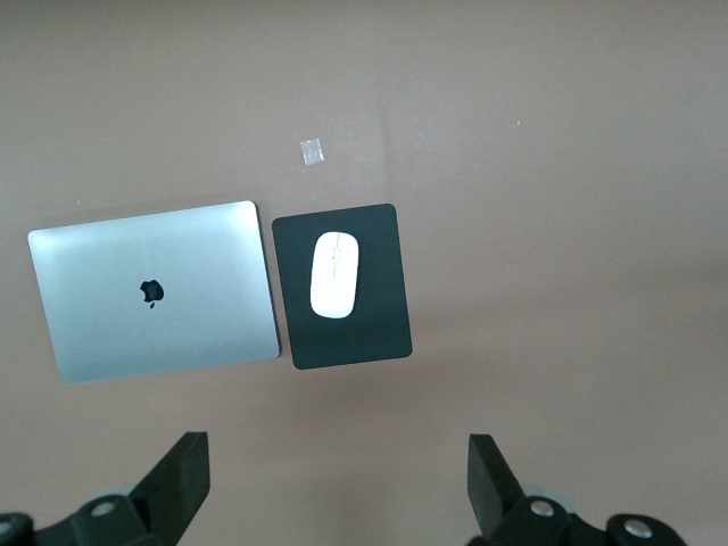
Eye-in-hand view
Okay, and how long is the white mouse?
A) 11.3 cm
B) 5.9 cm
A
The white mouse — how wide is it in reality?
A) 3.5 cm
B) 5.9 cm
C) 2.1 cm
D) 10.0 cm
B
